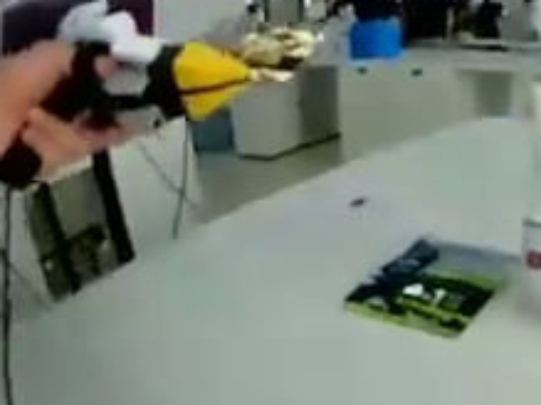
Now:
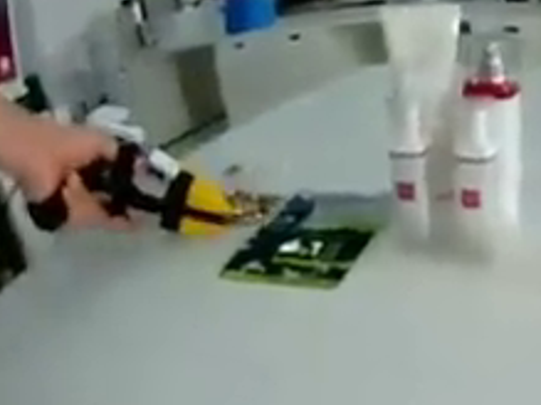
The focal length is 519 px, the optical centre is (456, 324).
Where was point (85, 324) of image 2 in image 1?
[201, 326]
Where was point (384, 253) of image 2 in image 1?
[503, 312]
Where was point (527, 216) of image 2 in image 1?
out of view
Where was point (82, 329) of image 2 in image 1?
[198, 330]
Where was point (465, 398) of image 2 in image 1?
out of view
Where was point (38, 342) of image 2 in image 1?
[149, 332]
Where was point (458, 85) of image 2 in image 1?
out of view
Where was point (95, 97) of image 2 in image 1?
hidden
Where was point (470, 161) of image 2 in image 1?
out of view
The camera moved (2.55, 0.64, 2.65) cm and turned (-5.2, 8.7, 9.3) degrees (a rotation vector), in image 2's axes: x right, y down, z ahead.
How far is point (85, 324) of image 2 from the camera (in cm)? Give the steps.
Same point in image 1: (201, 326)
Lens distortion: too large to triangulate
Estimated depth ≈ 35.2 cm
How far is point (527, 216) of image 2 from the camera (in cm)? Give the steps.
Same point in image 1: out of view, so can't triangulate
Estimated depth ≈ 45.0 cm
